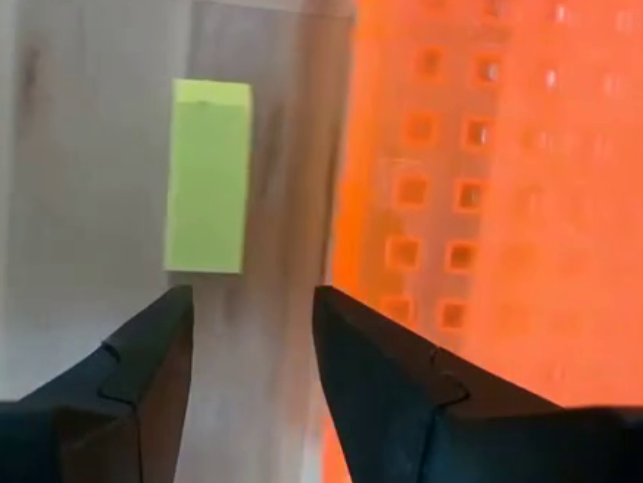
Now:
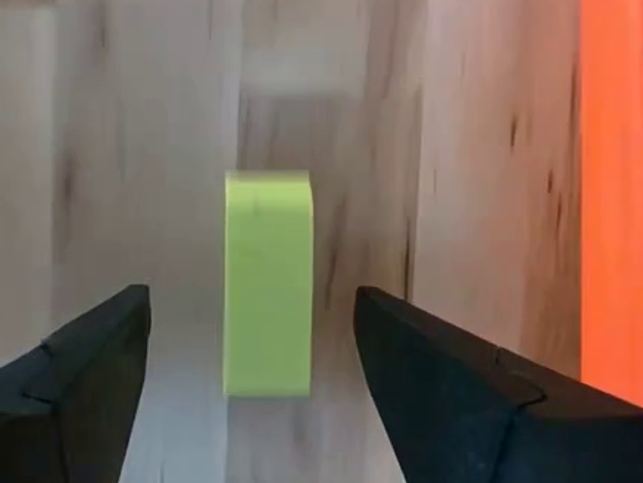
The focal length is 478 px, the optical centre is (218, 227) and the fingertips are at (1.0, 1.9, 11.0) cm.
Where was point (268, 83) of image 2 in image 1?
out of view
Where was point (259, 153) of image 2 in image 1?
[206, 63]
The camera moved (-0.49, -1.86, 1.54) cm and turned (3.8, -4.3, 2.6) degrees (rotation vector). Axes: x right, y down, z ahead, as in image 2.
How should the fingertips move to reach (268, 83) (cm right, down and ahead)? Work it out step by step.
Same point in image 1: out of view, so can't triangulate
Estimated depth ≈ 11.4 cm
Right of the camera = (x - centre x) · depth / focal length = (268 - 218) · 11.4 / 478 = 1.2 cm
Down from the camera = (y - centre y) · depth / focal length = (83 - 227) · 11.4 / 478 = -3.4 cm
From the fingertips = (right, down, depth) - fingertips = (1.2, -3.4, 11.4) - (1.0, 1.9, 11.0) = (0.2, -5.3, 0.4) cm
Would the fingertips close on that exact spot? no
